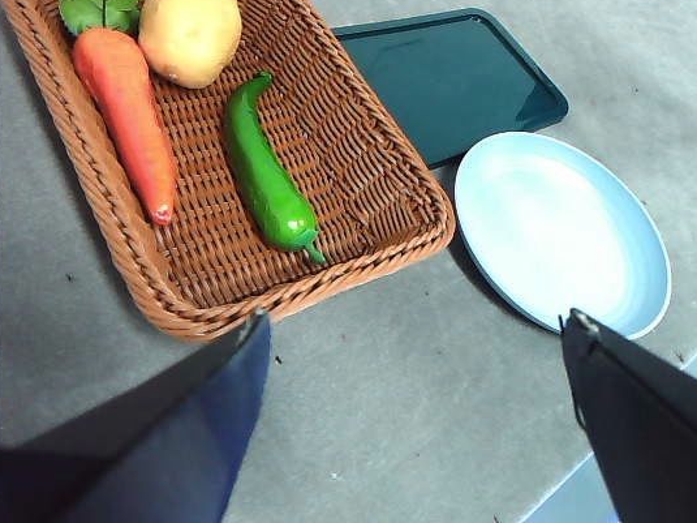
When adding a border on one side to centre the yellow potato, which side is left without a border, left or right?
Right.
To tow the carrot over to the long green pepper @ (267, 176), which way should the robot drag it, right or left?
Right.
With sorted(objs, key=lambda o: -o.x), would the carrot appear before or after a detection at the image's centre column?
After.
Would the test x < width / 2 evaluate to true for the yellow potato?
Yes.
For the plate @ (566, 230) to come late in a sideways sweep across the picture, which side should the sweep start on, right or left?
Left.
